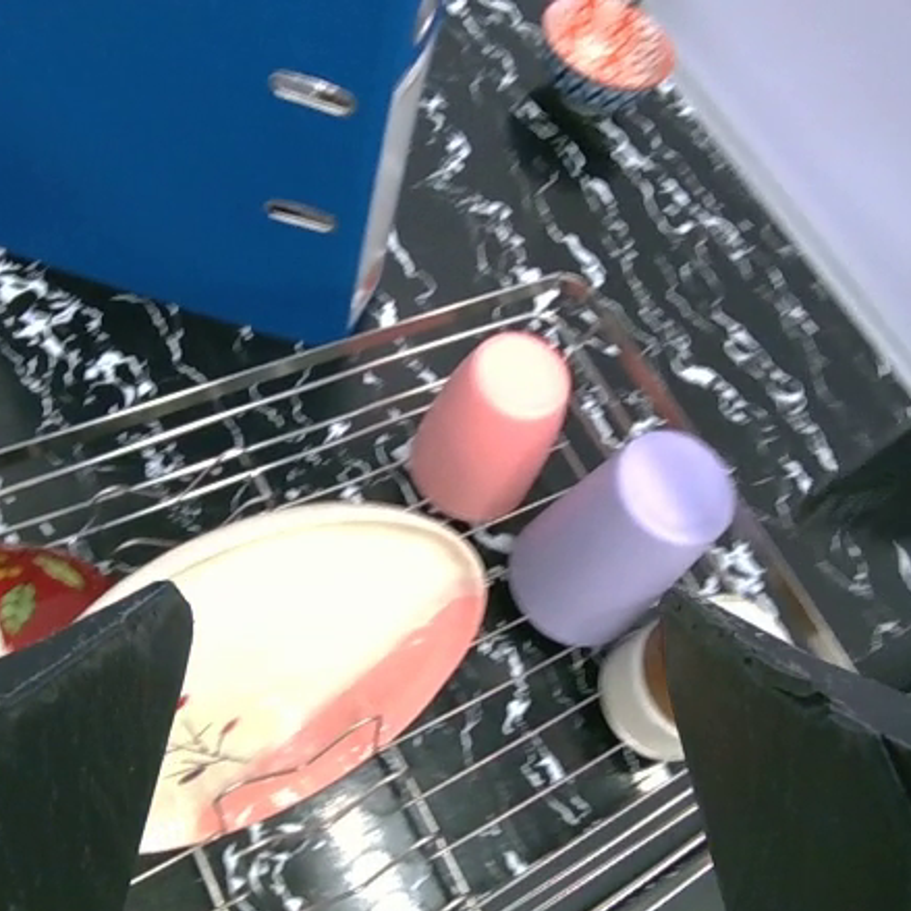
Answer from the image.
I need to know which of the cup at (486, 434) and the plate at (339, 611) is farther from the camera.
the cup
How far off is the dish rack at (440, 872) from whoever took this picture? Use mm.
about 432 millimeters
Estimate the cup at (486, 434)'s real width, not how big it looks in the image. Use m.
about 0.067 meters
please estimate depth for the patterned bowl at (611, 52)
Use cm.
about 72.0 centimeters
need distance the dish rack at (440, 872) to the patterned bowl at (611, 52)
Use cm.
about 68.6 centimeters
